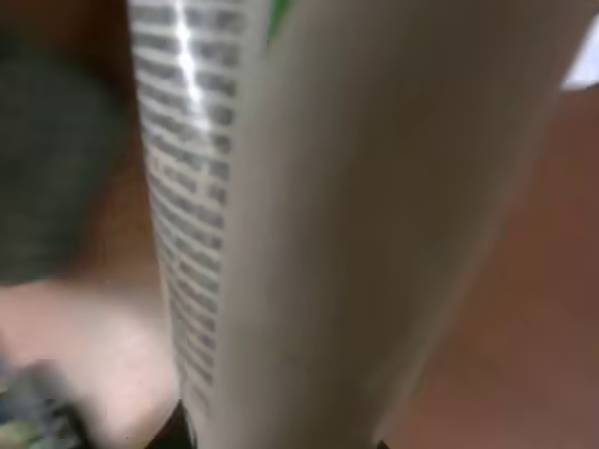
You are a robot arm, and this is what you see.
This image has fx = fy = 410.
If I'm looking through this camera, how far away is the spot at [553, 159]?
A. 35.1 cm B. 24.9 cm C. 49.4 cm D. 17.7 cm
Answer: A.
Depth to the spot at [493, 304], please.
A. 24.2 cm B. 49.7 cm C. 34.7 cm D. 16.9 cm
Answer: C.
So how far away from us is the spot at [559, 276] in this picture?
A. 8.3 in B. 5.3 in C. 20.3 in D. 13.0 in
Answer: D.
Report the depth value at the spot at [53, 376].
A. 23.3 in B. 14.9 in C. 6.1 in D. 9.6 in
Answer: A.
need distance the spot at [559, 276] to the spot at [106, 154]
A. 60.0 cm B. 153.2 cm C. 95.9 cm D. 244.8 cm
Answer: A.
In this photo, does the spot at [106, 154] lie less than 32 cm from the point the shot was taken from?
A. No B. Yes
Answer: A.
